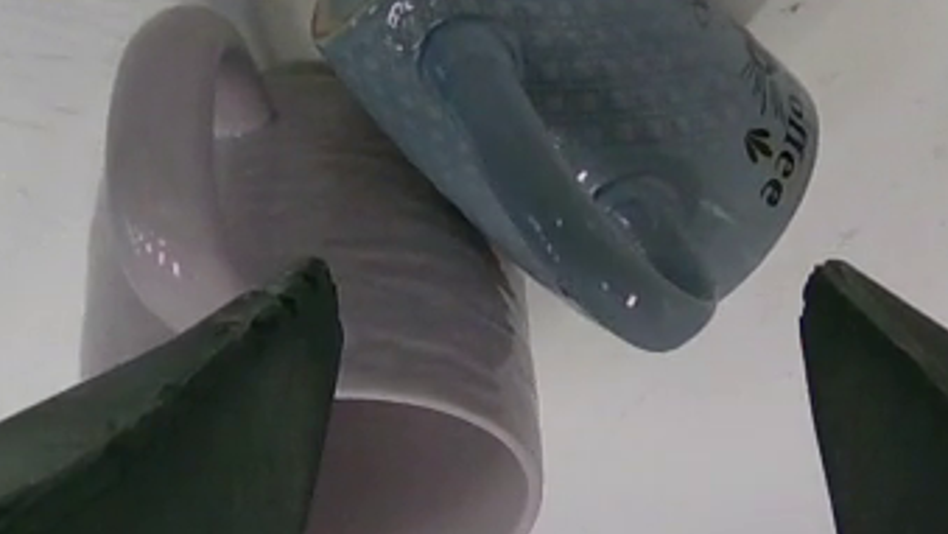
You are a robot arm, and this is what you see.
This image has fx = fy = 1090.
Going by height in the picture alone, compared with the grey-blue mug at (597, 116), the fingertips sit lower.
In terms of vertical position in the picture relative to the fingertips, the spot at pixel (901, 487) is further down.
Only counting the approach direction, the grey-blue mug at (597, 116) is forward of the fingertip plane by 43 millimeters.
